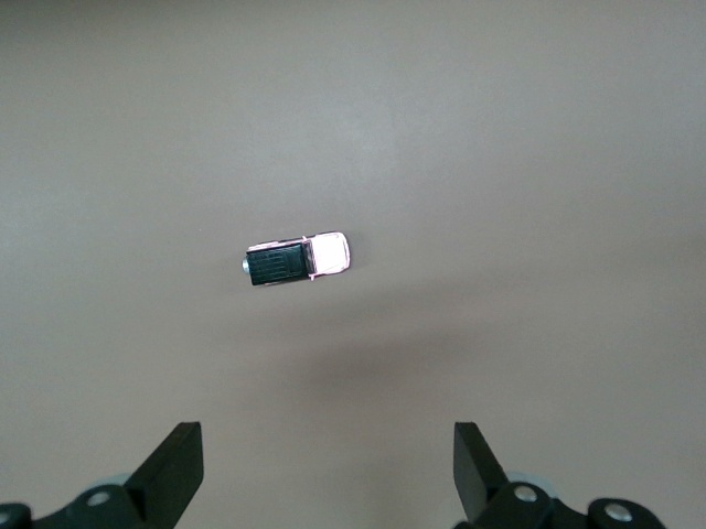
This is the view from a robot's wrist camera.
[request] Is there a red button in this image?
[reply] no
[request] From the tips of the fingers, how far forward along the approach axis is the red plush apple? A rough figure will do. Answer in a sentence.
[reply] I can't tell, because I don't see any red plush apple.
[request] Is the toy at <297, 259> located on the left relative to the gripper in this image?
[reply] yes
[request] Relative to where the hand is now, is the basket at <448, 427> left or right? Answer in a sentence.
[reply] I'd need a view that shows the basket, and this one doesn't.
